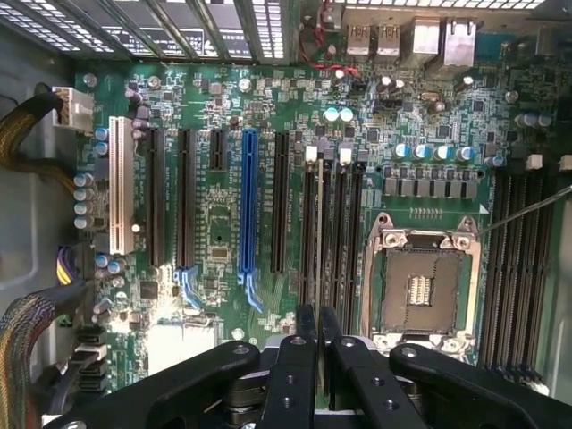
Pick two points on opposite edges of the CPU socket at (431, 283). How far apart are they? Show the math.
Real size: about 7.6 cm
Opposite edges: (363, 279), (477, 286)
Size in the image = sqrt((477 - 363)^2 + (286 - 279)^2) = 114 px
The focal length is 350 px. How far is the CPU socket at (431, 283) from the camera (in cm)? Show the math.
Distance = focal length * real size / size in the image = 350 * 7.6 / 114 = 23.3 cm
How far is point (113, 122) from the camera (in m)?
0.210
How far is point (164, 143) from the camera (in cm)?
22.4
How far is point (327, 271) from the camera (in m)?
0.232
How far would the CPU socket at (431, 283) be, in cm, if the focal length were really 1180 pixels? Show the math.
Distance = focal length * real size / size in the image = 1180 * 7.6 / 114 = 78.7 cm
